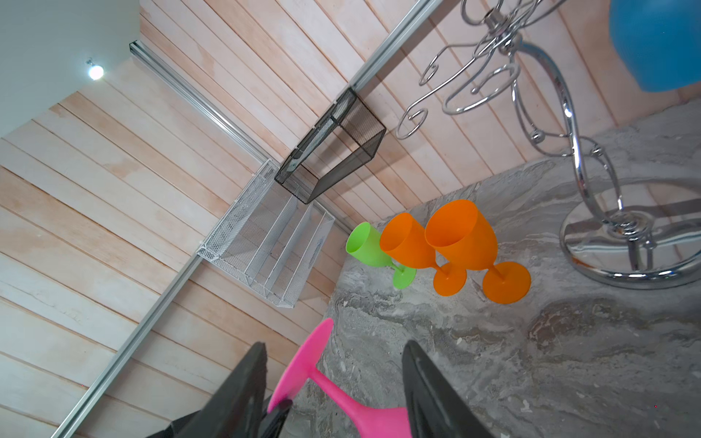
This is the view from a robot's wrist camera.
i need the depth for the pink stem seen at <341, 402>
I need it in m. 0.171
Compared with the point at <319, 413>, is the point at <330, 102> farther from the camera? yes
Order the point at <607, 47> and the point at <78, 277> by distance to the camera: which is closest? point at <607, 47>
Could you estimate how far the point at <507, 407> is from the camera? I need it in m. 0.325
